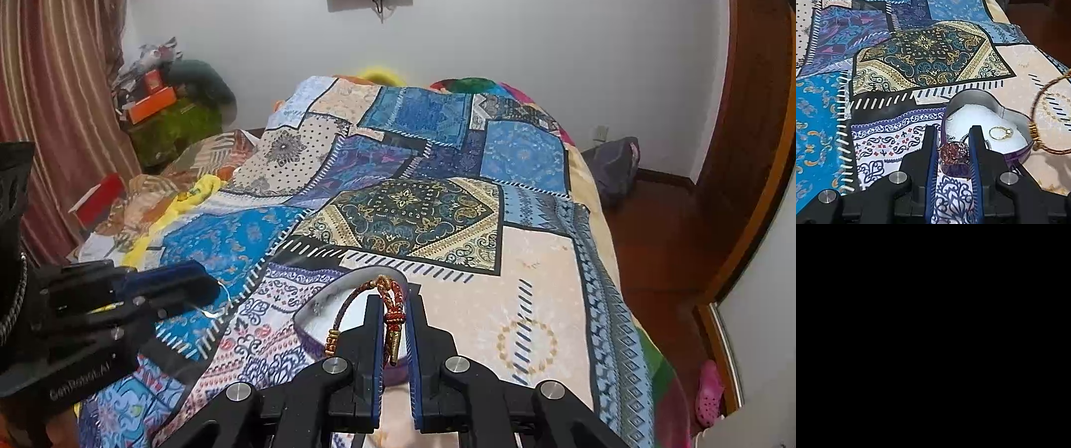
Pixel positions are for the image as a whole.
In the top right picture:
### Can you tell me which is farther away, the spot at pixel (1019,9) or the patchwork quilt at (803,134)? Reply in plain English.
For the spot at pixel (1019,9) versus the patchwork quilt at (803,134), the deeper object is the spot at pixel (1019,9).

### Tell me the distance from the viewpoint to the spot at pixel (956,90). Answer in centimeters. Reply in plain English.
The distance between the lens and the spot at pixel (956,90) is 30.4 centimeters.

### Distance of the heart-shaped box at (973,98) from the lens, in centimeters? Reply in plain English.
Seen from the camera, the heart-shaped box at (973,98) lies at a depth of 26.7 centimeters.

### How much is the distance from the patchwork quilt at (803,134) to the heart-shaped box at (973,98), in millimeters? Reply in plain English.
A straight line from the patchwork quilt at (803,134) to the heart-shaped box at (973,98) would be 211 millimeters long.

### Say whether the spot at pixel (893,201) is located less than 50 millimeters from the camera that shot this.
no

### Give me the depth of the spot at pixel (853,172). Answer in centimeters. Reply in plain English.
From where the picture was taken, the spot at pixel (853,172) is about 22.4 centimeters away.

